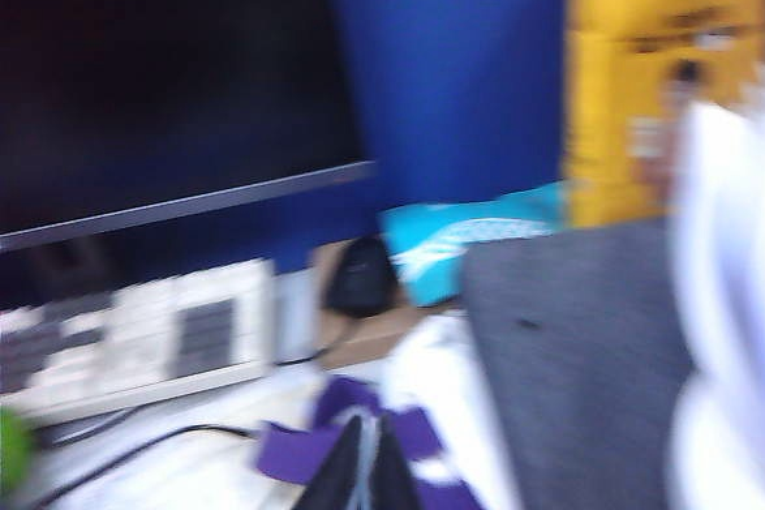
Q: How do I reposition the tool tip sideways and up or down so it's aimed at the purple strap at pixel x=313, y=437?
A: Left 67mm / down 252mm.
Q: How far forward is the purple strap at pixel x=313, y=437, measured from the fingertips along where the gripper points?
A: About 182mm.
